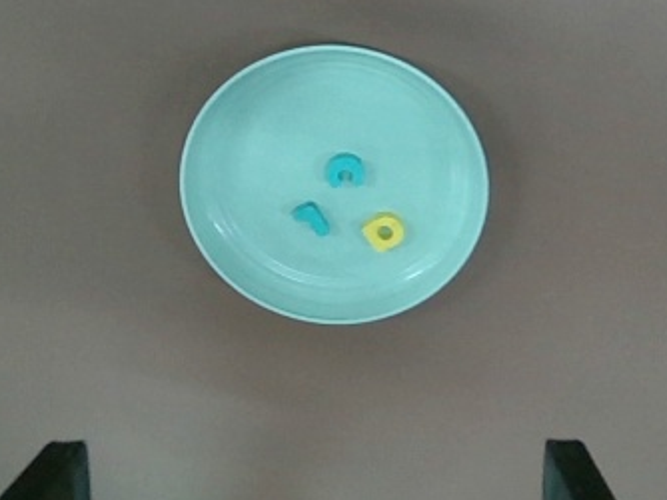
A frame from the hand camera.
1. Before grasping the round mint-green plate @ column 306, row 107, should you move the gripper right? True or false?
false
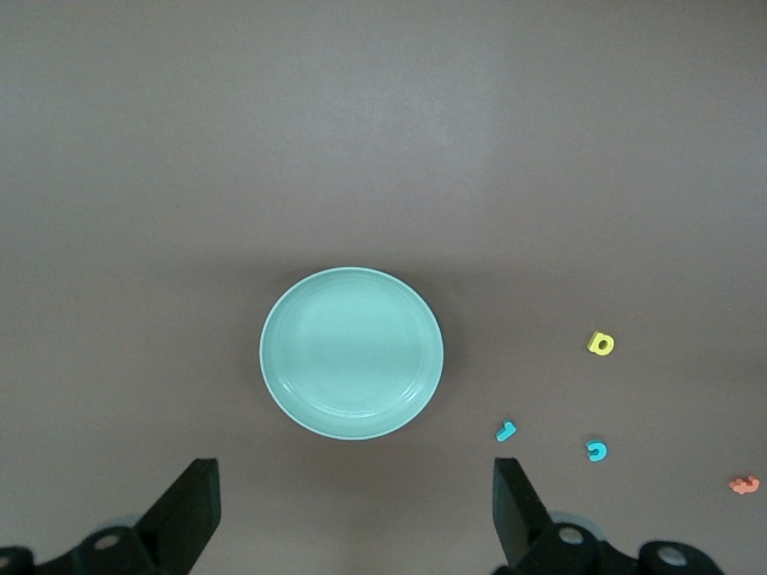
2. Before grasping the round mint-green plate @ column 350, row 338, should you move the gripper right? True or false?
false
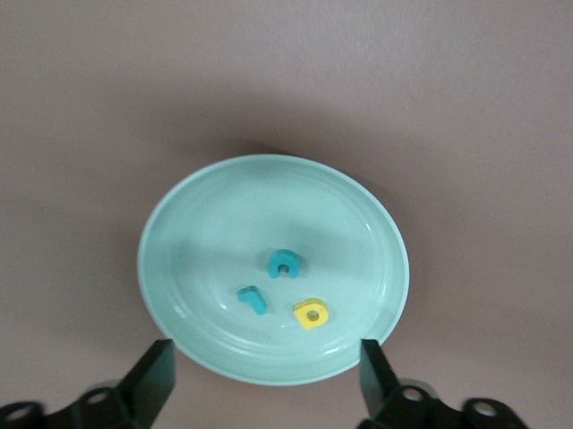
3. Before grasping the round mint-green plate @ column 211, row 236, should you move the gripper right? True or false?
false
